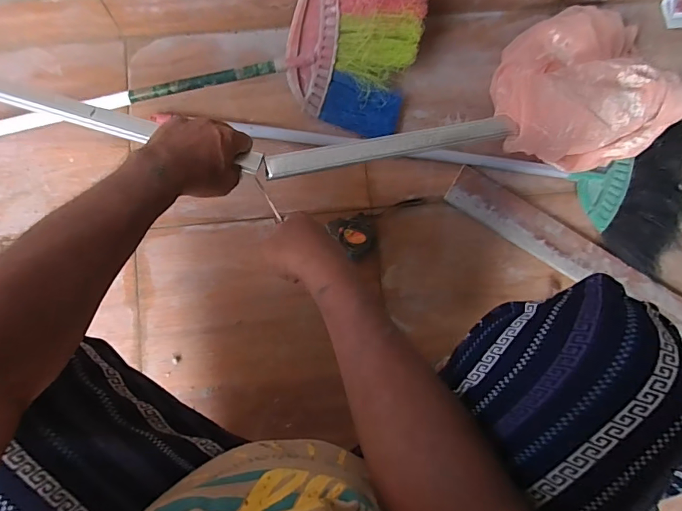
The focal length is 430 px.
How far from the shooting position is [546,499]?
1.066 ft

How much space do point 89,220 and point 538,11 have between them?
86.4 centimetres

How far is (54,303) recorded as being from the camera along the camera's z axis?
0.293m

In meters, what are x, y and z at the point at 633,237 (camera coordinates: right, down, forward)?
(0.480, -0.031, 0.748)

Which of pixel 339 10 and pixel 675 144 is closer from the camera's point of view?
pixel 339 10

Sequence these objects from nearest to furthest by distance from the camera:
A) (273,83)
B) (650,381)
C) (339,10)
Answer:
(650,381) → (339,10) → (273,83)

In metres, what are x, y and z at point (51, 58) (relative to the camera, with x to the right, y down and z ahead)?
(-0.500, -0.340, 0.697)

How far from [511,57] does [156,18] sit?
1.979ft

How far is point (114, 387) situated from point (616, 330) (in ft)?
1.345

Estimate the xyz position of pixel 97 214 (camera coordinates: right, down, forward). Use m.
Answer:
(-0.198, -0.034, 0.336)

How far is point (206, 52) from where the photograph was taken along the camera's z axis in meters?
0.742

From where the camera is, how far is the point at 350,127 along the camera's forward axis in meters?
0.730

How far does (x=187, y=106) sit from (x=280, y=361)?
45.8cm

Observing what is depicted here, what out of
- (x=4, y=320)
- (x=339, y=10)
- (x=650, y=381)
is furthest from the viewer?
(x=339, y=10)

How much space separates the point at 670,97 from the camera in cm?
63.5

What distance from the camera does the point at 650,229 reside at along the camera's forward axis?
2.402ft

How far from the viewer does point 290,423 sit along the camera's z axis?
679 millimetres

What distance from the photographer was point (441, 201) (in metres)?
0.756

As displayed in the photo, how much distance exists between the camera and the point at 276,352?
0.694m

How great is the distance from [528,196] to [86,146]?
77.0cm

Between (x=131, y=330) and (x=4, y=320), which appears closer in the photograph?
(x=4, y=320)

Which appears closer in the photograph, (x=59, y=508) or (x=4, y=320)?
(x=4, y=320)

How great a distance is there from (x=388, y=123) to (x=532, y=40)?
10.71 inches
